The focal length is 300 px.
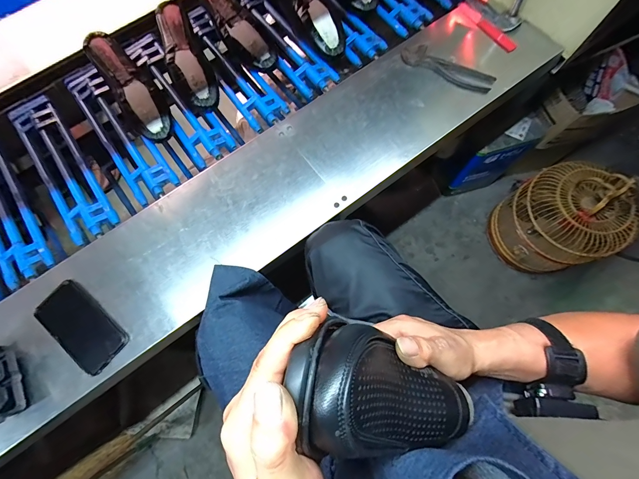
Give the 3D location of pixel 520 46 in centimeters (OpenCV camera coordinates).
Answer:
(45.4, -43.6, 67.6)

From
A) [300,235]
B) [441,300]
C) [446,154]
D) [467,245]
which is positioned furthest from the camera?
[467,245]

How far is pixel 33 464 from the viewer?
0.88 metres

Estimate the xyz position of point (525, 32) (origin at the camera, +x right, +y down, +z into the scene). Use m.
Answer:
(0.464, -0.465, 0.676)

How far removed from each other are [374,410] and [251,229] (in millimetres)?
417

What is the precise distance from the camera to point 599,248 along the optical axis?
1059 millimetres

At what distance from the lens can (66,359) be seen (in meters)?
0.51

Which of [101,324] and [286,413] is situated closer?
[286,413]

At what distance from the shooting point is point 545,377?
30.8 centimetres

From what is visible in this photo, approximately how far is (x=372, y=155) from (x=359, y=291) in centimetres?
27.7

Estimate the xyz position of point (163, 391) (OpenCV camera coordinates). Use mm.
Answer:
(-613, 600, 1181)

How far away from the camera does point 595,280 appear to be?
4.054 ft

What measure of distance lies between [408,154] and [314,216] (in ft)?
0.76

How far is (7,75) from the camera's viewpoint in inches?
28.36

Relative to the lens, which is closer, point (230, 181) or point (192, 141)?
point (230, 181)

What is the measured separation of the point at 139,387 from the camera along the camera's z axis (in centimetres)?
112.9

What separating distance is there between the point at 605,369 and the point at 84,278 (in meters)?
0.76

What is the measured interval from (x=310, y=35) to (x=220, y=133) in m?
0.31

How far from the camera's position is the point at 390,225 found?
1.51 m

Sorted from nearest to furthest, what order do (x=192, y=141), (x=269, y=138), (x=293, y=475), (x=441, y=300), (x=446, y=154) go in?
1. (x=293, y=475)
2. (x=441, y=300)
3. (x=269, y=138)
4. (x=192, y=141)
5. (x=446, y=154)

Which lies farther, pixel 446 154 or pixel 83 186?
pixel 446 154

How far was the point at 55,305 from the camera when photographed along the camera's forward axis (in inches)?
20.72

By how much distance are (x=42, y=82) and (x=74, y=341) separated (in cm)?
65.2
